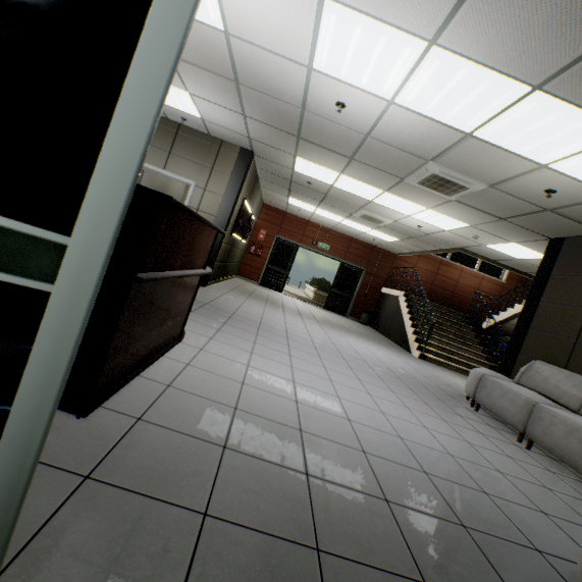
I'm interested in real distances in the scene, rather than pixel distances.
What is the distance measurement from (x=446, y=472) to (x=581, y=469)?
6.58ft

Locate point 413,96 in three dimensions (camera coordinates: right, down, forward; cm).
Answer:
(132, -211, 346)

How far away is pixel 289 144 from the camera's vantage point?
608cm

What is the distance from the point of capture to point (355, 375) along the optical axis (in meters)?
4.60

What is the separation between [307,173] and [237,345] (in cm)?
497

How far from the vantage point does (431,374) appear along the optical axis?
719 centimetres

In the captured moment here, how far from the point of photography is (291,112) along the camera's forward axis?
4836 mm

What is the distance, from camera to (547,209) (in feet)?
16.1

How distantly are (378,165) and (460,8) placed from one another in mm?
3258

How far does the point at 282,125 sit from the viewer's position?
5.40 metres

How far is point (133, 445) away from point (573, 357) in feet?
19.4

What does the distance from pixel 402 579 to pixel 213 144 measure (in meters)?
7.77

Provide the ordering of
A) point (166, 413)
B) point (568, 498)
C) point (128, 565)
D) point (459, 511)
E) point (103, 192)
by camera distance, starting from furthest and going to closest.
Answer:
1. point (568, 498)
2. point (459, 511)
3. point (166, 413)
4. point (128, 565)
5. point (103, 192)

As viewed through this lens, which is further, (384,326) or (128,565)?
(384,326)

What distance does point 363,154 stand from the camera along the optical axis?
535 cm

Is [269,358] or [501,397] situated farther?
[501,397]

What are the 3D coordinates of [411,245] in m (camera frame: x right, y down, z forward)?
(4.09, -1.58, 11.01)

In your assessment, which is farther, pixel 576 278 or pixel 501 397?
pixel 576 278

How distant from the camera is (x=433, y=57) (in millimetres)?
2842

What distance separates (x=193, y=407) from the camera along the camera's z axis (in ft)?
7.14

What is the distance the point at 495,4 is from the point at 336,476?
3315 millimetres

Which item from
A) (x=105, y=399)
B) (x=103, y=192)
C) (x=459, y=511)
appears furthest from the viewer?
(x=459, y=511)

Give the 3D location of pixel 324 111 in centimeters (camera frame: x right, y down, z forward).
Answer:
(47, -249, 445)
